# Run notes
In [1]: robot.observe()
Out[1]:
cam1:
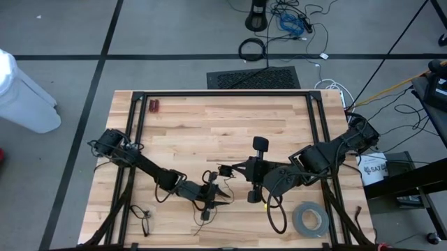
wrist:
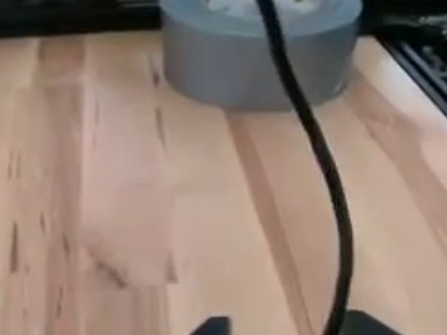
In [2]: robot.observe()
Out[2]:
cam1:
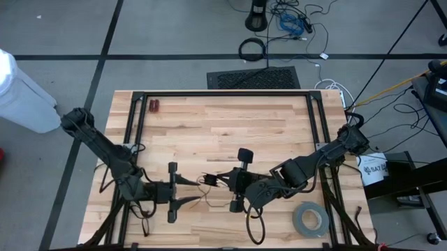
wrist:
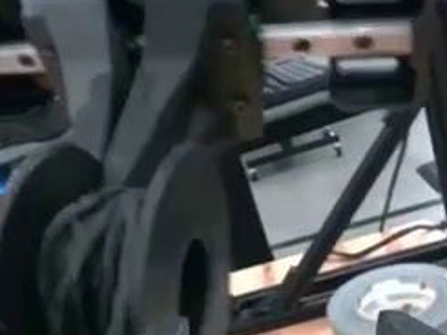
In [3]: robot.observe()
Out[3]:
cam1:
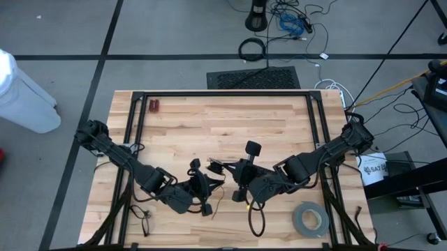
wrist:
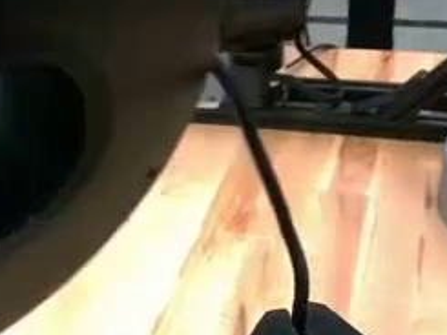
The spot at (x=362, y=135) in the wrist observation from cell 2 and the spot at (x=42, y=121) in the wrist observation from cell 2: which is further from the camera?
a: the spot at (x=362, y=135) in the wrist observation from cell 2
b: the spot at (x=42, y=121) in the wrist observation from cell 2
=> a: the spot at (x=362, y=135) in the wrist observation from cell 2
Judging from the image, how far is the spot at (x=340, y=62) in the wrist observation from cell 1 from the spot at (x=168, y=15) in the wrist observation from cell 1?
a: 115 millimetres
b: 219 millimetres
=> a: 115 millimetres
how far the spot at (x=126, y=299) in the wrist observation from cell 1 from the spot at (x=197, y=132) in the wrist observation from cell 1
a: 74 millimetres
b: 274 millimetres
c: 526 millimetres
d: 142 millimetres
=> d: 142 millimetres
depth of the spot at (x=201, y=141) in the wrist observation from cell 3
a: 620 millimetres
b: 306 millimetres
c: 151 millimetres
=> a: 620 millimetres
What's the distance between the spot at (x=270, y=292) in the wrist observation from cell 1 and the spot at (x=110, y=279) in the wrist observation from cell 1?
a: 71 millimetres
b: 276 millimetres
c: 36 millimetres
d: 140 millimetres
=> a: 71 millimetres
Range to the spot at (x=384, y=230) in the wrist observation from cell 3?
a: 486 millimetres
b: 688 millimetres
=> a: 486 millimetres
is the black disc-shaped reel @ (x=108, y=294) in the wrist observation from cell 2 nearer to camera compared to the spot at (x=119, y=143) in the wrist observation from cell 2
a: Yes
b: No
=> a: Yes
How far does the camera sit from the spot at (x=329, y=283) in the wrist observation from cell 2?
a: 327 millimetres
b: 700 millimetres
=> b: 700 millimetres
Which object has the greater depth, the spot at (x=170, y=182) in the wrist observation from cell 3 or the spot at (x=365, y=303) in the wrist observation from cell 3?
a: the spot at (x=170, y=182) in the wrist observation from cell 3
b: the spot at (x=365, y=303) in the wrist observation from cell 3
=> a: the spot at (x=170, y=182) in the wrist observation from cell 3
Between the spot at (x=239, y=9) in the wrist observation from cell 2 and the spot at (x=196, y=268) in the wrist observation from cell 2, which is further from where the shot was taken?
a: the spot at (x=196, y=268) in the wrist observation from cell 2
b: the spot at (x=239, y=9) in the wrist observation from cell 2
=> b: the spot at (x=239, y=9) in the wrist observation from cell 2
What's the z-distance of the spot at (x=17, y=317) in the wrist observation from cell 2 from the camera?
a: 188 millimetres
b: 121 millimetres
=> b: 121 millimetres
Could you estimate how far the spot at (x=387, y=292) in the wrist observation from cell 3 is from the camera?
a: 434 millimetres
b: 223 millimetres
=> a: 434 millimetres
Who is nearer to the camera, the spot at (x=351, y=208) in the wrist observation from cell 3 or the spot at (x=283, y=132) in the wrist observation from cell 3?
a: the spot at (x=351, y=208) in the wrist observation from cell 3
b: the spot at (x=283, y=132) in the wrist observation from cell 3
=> a: the spot at (x=351, y=208) in the wrist observation from cell 3
